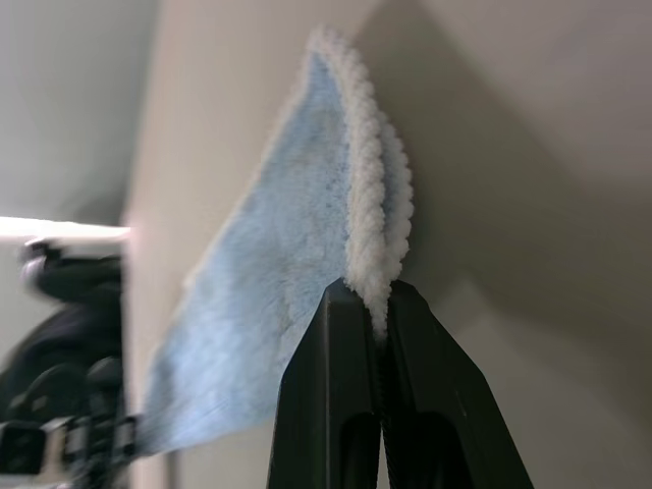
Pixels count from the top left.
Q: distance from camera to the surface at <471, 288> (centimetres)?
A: ~9.7 cm
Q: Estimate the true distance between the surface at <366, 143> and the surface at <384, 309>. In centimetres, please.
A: ~3.9 cm
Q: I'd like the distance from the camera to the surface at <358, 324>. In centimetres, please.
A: ~7.0 cm
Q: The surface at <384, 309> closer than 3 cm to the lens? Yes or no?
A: No
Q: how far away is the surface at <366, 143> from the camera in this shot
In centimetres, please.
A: ~9.3 cm
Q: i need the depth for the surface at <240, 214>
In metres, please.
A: ~0.192 m
